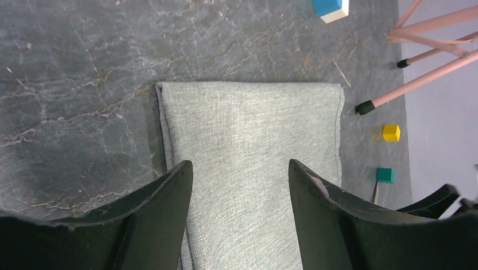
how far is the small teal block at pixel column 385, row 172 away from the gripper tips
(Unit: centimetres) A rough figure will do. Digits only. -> 43
